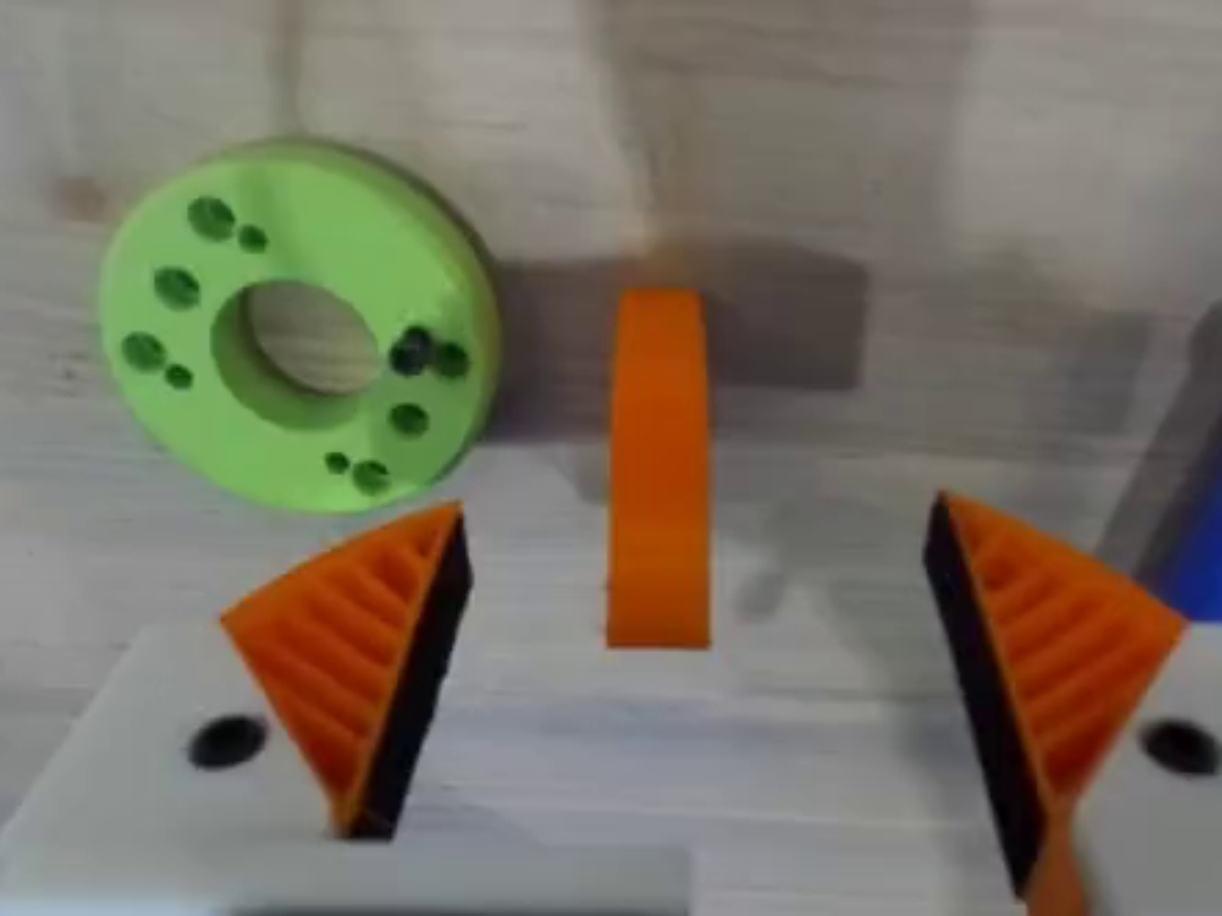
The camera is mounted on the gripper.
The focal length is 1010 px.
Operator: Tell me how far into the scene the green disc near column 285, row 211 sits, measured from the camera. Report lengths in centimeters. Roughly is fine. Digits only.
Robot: 21
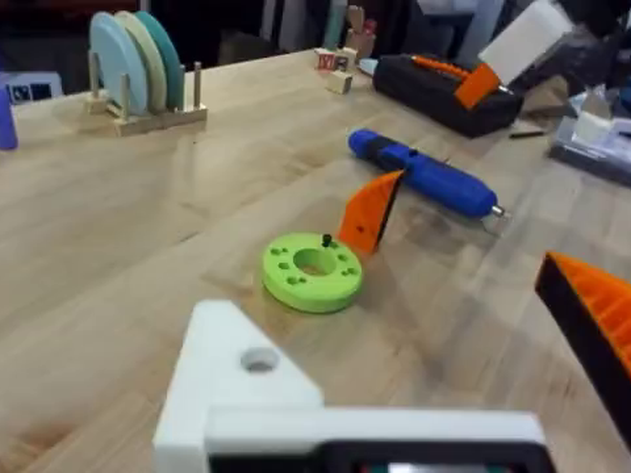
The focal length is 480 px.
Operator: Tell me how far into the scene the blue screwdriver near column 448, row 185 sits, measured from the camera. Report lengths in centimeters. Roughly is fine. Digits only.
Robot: 56
